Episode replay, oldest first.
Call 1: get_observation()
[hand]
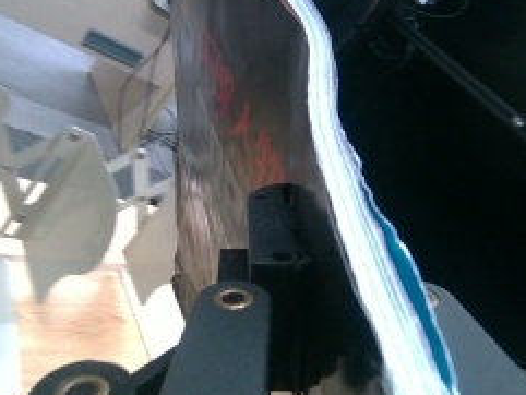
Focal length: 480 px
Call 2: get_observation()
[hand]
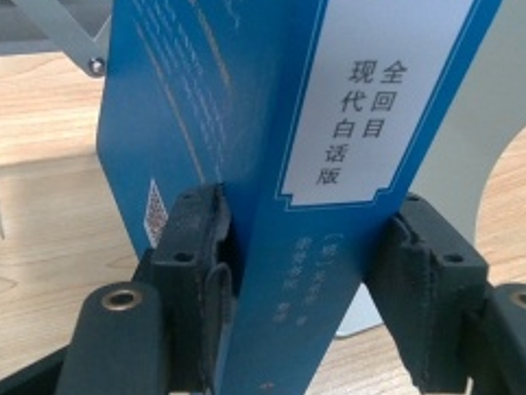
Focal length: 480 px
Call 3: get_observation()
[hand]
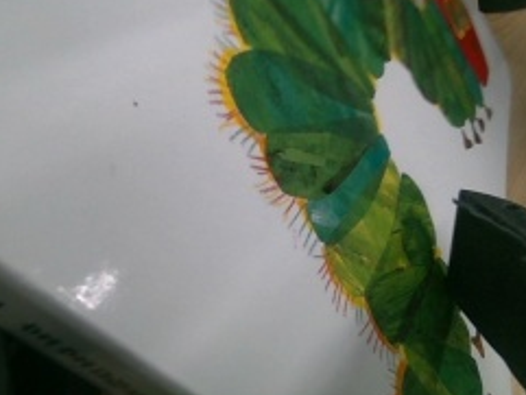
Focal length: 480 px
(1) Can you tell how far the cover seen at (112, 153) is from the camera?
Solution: ~0.05 meters
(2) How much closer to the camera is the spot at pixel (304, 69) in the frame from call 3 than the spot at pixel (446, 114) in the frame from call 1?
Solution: 1.36 meters
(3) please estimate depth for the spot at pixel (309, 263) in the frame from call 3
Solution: ~0.07 meters
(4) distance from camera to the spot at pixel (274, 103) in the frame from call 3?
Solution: ~0.07 meters
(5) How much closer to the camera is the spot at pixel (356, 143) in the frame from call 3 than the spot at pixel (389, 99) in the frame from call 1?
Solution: 1.50 meters
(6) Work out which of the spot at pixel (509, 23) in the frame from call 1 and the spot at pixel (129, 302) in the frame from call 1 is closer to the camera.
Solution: the spot at pixel (129, 302) in the frame from call 1
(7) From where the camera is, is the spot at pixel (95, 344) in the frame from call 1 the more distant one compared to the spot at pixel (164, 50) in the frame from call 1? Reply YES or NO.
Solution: NO
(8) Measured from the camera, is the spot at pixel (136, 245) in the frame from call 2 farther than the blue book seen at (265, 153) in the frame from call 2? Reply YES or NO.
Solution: YES
